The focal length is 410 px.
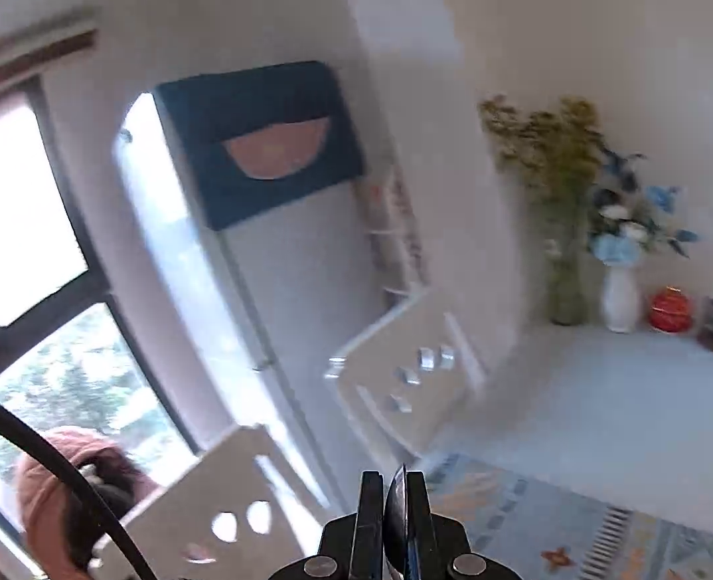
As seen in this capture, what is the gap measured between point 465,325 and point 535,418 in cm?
37.7

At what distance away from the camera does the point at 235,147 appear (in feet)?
3.19

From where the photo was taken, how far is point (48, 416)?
1.27 metres

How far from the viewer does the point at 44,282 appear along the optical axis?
1250 mm

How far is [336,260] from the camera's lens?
1.23 metres

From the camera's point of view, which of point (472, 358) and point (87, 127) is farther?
point (87, 127)

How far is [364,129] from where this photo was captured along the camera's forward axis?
1193 mm

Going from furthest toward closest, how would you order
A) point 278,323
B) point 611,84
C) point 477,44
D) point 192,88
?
point 278,323 > point 192,88 > point 477,44 > point 611,84

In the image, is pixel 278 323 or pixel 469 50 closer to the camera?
pixel 469 50

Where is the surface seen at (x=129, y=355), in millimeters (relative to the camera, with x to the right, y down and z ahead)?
(-951, 225, 1513)

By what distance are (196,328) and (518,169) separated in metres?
1.16

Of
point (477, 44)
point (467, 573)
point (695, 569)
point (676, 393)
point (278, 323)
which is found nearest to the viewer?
point (467, 573)

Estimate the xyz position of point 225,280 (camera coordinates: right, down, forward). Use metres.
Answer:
(-0.336, -0.035, 1.021)

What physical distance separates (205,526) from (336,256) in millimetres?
872

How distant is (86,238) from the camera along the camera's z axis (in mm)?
1354

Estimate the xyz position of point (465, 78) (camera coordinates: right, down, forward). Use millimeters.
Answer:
(206, -441, 736)

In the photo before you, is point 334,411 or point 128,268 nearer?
point 334,411

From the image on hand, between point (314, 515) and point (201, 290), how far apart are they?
0.76 meters

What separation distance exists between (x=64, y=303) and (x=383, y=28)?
140.0 cm

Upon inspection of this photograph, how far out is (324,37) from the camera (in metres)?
1.11

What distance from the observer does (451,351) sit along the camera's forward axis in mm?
872

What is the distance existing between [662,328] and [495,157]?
1.701 feet

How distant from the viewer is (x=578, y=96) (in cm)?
71.0
